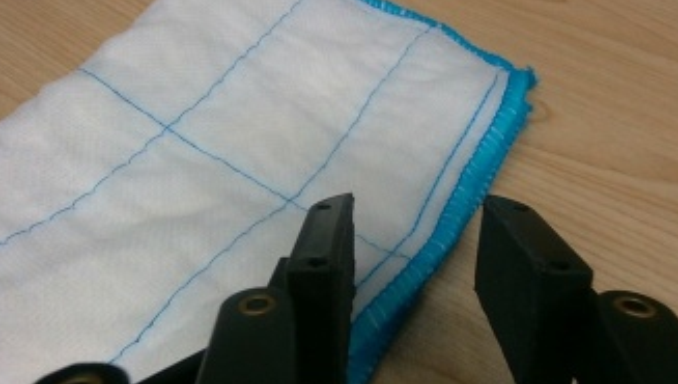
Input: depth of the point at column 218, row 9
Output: Estimated at 17 cm.
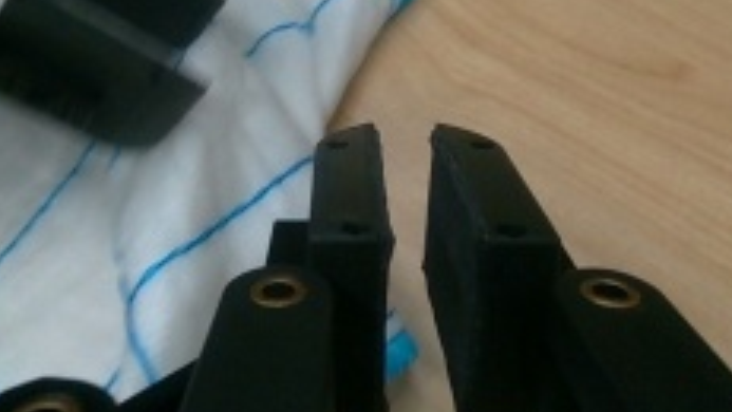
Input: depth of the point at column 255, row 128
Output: Estimated at 19 cm.
